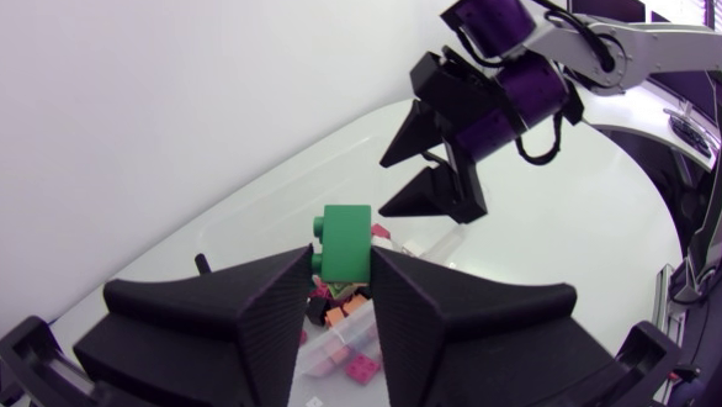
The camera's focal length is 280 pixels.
<question>How far does the camera sit from the bright green brick at pixel (348,238) (mm)? No need to be exact. Write numbers in words.</question>
<answer>One hundred three millimetres</answer>
<question>Which is closest to the camera between point (524,195) and point (158,110)?</question>
<answer>Point (158,110)</answer>
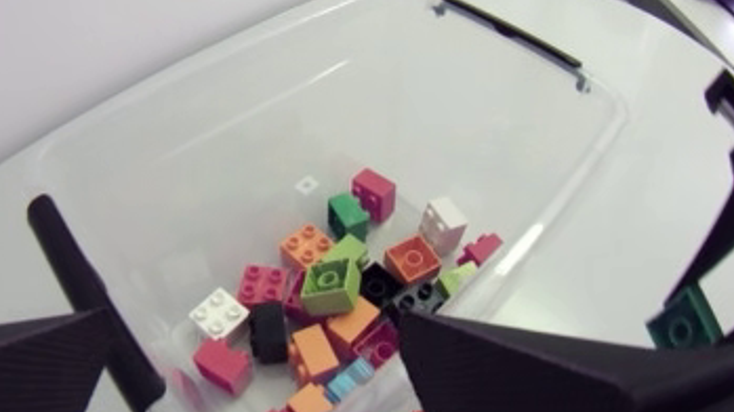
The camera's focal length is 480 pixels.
<question>How far does the camera sit from the container at pixel (505,55) (mm)? No need to be exact. Write numbers in words.</question>
<answer>Two hundred ninety millimetres</answer>
<question>Which is closest to the camera between point (230,1) and point (419,95)?</question>
<answer>Point (419,95)</answer>
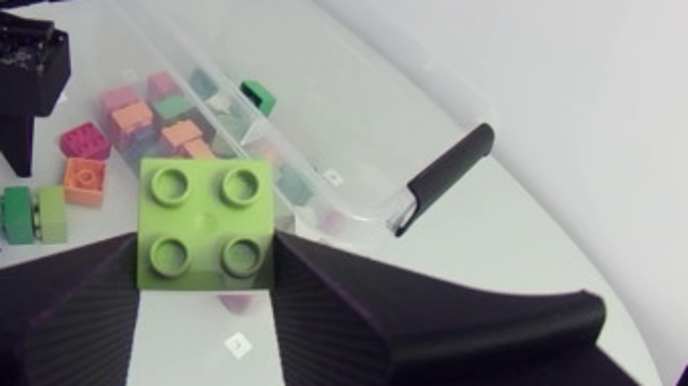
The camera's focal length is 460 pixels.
<question>How far does the camera sit from the black handle at pixel (450,166) (mm)? No need to be exact. Write numbers in words.</question>
<answer>Two hundred thirty-eight millimetres</answer>
<question>Which is closest to the camera between the lime green brick at pixel (205,227) and the loose bricks at pixel (33,211)?</question>
<answer>The lime green brick</answer>
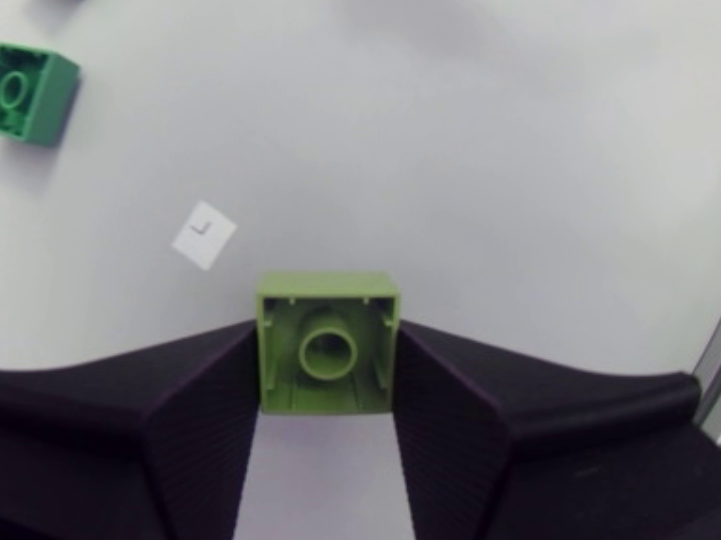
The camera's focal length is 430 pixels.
<question>How far does the camera sit from the light green brick at pixel (328,345) (mm)? No need to be exact. Write numbers in words.</question>
<answer>One hundred two millimetres</answer>
<question>Which is closest to the camera between point (398,106) and point (309,365)?</question>
<answer>Point (309,365)</answer>
